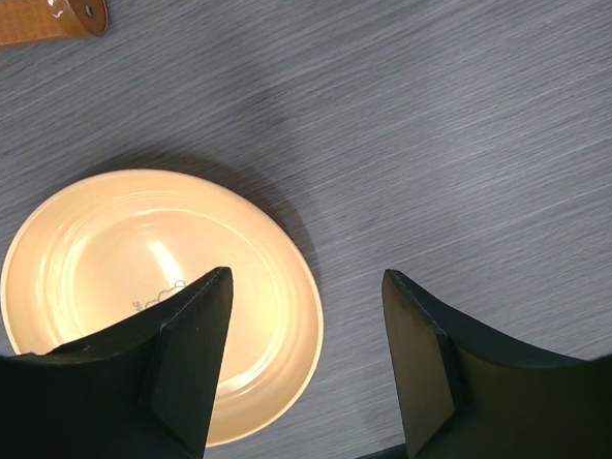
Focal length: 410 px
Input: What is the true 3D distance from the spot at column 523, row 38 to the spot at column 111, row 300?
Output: 0.289 m.
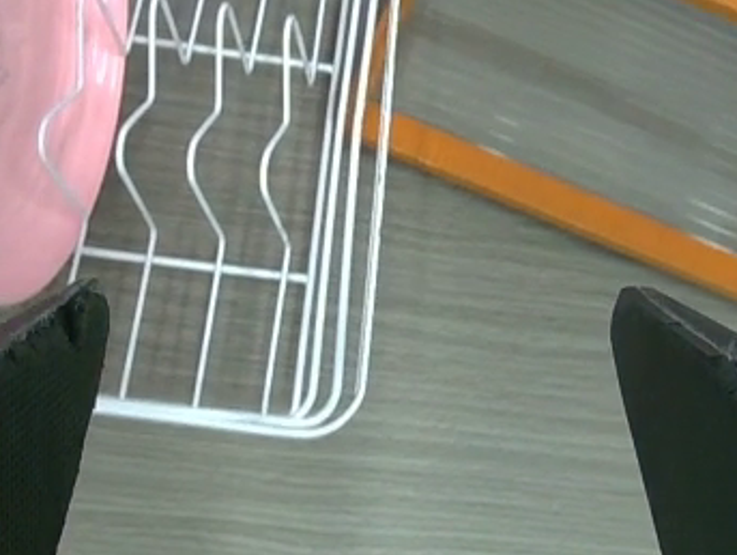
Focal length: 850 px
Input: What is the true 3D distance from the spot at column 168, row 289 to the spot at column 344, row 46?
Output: 0.153 m.
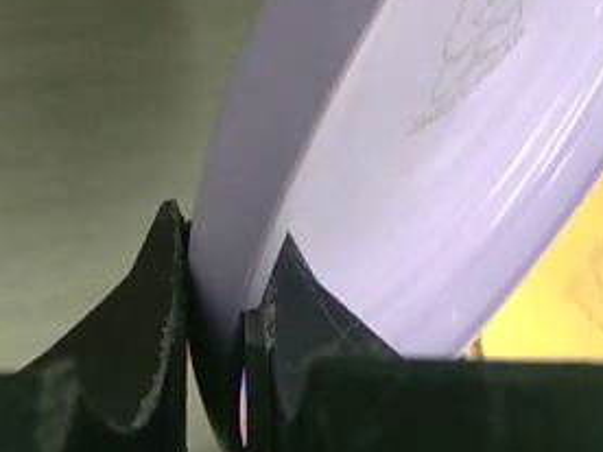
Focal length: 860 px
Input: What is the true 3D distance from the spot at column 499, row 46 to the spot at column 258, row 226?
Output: 0.112 m.
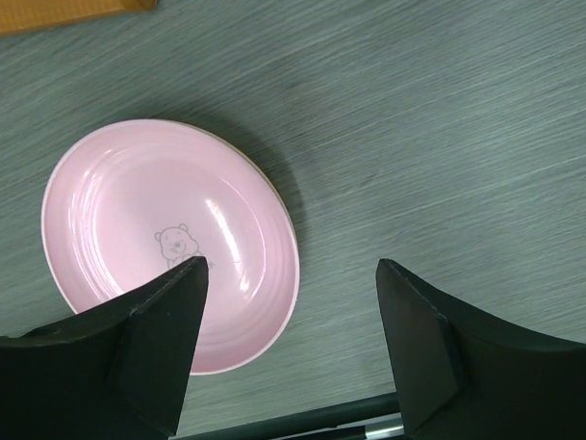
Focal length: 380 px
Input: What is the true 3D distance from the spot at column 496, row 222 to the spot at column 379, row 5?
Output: 0.168 m.
